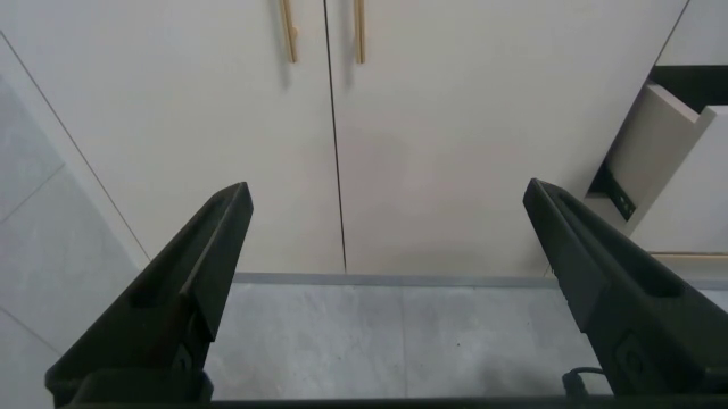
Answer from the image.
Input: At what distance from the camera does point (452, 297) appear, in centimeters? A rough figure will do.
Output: Estimated at 84 cm.
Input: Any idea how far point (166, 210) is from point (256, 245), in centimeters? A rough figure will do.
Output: Close to 17 cm.
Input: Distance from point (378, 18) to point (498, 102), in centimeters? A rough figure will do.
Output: I get 19 cm.
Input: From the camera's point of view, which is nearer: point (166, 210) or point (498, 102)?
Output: Point (498, 102) is nearer the lens.
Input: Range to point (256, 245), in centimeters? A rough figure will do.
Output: Depth: 70 cm.
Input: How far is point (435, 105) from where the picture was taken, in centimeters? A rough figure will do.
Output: Point (435, 105) sits about 49 cm away.
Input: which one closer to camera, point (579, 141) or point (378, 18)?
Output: It looks like point (378, 18) is nearer.
